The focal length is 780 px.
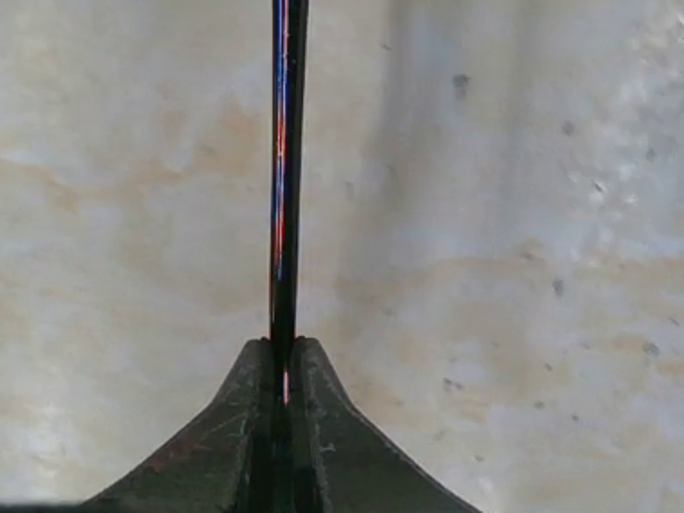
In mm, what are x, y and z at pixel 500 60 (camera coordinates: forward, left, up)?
(173, -35, 43)

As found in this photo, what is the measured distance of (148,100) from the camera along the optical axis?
7.54 inches

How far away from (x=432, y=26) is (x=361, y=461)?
0.113 m

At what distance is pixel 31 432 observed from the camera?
0.254m

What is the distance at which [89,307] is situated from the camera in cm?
22.5

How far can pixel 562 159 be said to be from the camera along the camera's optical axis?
181 mm

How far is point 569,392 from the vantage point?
21.1cm

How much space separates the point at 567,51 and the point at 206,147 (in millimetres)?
88

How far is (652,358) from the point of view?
0.202 meters

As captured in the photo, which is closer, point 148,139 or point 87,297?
point 148,139

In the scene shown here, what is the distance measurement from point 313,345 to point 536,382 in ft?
0.312

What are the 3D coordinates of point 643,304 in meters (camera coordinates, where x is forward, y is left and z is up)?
(0.195, -0.074, -0.012)

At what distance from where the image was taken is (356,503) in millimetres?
75

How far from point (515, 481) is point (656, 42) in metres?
0.127

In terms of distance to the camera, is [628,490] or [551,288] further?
[628,490]

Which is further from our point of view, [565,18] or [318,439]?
[565,18]

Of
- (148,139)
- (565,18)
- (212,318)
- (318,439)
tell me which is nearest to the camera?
(318,439)

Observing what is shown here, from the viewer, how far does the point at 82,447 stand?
0.830ft

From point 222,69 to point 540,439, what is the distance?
132 millimetres

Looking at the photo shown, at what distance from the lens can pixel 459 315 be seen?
20.6cm

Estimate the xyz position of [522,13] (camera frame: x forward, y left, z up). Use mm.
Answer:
(168, -38, 52)

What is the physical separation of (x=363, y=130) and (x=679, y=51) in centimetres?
7.0

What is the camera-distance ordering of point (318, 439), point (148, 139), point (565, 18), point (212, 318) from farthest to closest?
point (212, 318) → point (148, 139) → point (565, 18) → point (318, 439)
